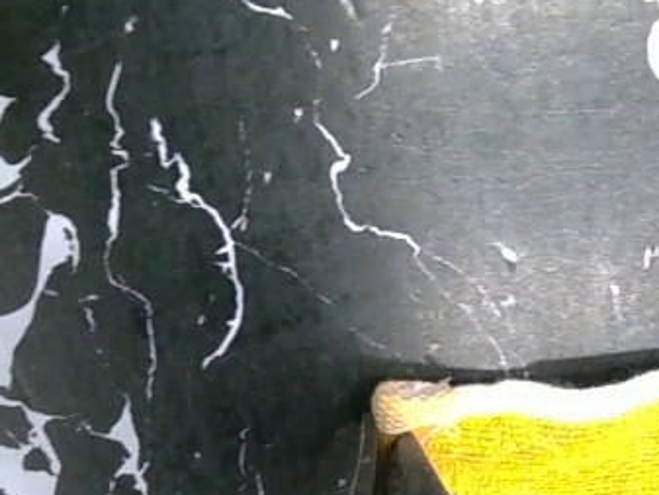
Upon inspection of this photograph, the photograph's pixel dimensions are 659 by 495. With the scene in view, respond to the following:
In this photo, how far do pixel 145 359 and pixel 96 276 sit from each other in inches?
0.62

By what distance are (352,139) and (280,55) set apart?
0.054ft

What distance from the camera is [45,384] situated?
0.141 meters

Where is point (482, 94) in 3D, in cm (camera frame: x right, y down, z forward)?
(2.4, -2.4, 13.4)

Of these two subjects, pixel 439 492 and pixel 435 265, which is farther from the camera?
pixel 435 265

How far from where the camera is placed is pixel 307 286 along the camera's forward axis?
0.459ft

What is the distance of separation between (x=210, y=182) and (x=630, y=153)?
68mm

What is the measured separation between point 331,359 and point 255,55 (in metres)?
0.050

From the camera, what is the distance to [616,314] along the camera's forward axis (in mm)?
145

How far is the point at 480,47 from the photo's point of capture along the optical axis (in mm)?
133

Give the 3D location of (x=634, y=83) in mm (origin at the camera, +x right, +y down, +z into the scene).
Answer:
(49, -26, 135)

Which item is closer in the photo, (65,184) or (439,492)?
(439,492)

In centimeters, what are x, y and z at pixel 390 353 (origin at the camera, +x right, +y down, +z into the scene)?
(1.1, 1.8, 14.4)

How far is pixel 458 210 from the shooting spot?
138 mm

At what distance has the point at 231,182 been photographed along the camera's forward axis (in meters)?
0.135

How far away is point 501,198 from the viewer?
0.454 ft

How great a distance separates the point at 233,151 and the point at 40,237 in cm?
3.3

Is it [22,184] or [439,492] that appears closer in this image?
[439,492]

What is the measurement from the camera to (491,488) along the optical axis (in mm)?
150

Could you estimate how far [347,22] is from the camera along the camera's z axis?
0.131 metres

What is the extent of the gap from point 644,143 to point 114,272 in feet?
0.289
